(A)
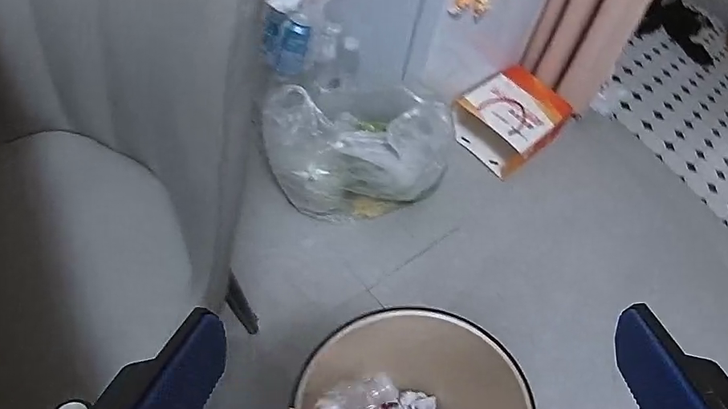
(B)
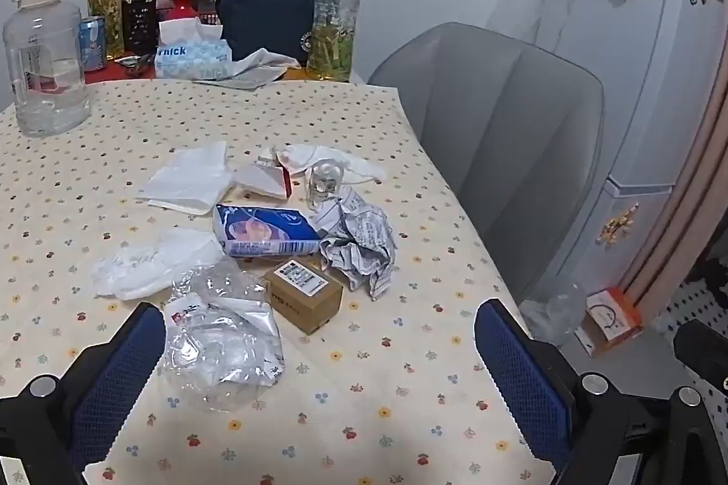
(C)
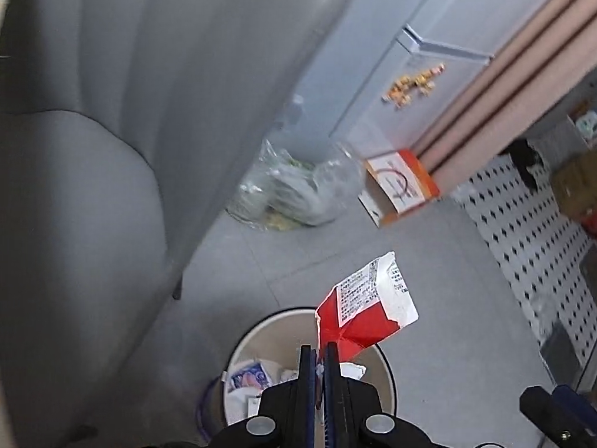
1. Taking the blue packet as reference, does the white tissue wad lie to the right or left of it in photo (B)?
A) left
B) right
A)
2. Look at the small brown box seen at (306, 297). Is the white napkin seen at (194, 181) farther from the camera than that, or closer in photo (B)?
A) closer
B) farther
B)
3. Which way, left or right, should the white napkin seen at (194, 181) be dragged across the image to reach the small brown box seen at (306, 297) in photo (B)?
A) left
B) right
B)
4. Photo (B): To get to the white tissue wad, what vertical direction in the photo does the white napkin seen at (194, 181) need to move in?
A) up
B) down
B)
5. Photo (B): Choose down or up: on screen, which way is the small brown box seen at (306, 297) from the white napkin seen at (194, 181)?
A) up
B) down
B)
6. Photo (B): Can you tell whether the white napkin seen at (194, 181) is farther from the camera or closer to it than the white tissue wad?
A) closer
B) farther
B)
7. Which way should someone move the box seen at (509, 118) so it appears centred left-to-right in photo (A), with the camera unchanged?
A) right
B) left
B)
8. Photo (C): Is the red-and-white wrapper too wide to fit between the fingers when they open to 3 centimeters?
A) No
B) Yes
B)
